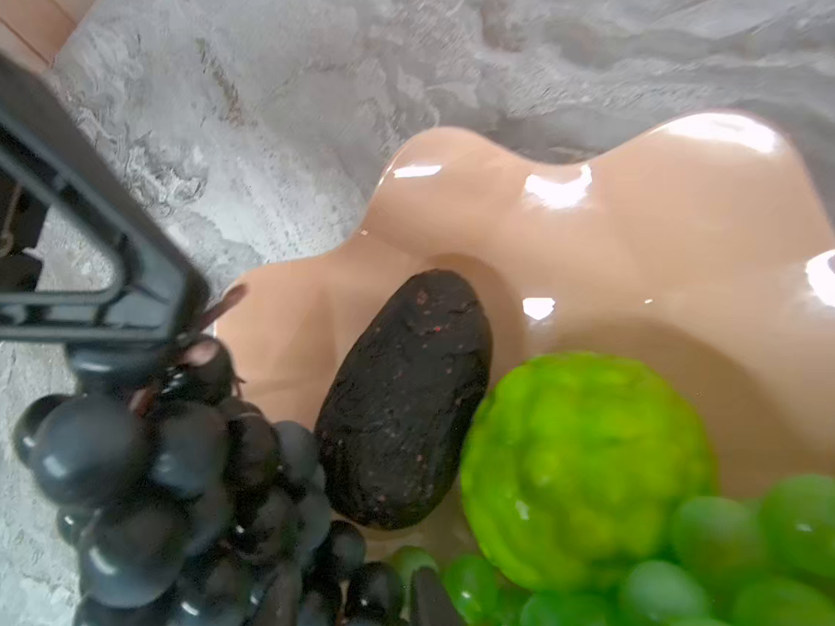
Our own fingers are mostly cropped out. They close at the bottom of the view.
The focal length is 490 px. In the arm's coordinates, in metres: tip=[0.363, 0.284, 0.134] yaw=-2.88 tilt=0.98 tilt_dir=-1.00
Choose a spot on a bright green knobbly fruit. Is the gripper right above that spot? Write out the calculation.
Bright green knobbly fruit: pixel (583, 473)
Where the gripper would land: (466, 583)
Gap right in the image ≈ 0.047 m
Gap up in the image ≈ 0.024 m
Image right, in the arm's axes = (cos(yaw), sin(yaw)) = (cos(-2.88), sin(-2.88)) = (-0.966, -0.259)
Image up, in the arm's axes = (-sin(yaw), cos(yaw)) = (0.259, -0.966)
Move = gap right · image right + gap up · image up = 0.047 · (-0.966, -0.259) + 0.024 · (0.259, -0.966) = (-0.039, -0.035) m
Goal = tip + move = (0.363, 0.284) + (-0.039, -0.035) = (0.324, 0.249) m
Length of the move = √((-0.039)² + (-0.035)²) = 0.052 m
Lined up (within 0.02 m)? 0.052 ≥ 0.02, so no
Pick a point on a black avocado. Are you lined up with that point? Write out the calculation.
Black avocado: pixel (405, 396)
Where the gripper would land: (466, 583)
Gap right in the image ≈ -0.002 m
Gap up in the image ≈ 0.052 m
Image right, in the arm's axes = (cos(yaw), sin(yaw)) = (cos(-2.88), sin(-2.88)) = (-0.966, -0.259)
Image up, in the arm's axes = (-sin(yaw), cos(yaw)) = (0.259, -0.966)
Move = gap right · image right + gap up · image up = -0.002 · (-0.966, -0.259) + 0.052 · (0.259, -0.966) = (0.015, -0.050) m
Goal = tip + move = (0.363, 0.284) + (0.015, -0.050) = (0.378, 0.234) m
Length of the move = √(0.015² + (-0.050)²) = 0.052 m
Lined up (within 0.02 m)? 0.052 ≥ 0.02, so no
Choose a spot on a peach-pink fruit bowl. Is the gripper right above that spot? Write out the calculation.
Peach-pink fruit bowl: pixel (667, 222)
Where the gripper would land: (466, 583)
Gap right in the image ≈ 0.087 m
Gap up in the image ≈ 0.099 m
Image right, in the arm's axes = (cos(yaw), sin(yaw)) = (cos(-2.88), sin(-2.88)) = (-0.966, -0.259)
Image up, in the arm's axes = (-sin(yaw), cos(yaw)) = (0.259, -0.966)
Move = gap right · image right + gap up · image up = 0.087 · (-0.966, -0.259) + 0.099 · (0.259, -0.966) = (-0.058, -0.118) m
Goal = tip + move = (0.363, 0.284) + (-0.058, -0.118) = (0.305, 0.166) m
Length of the move = √((-0.058)² + (-0.118)²) = 0.131 m
Lined up (within 0.02 m)? 0.131 ≥ 0.02, so no
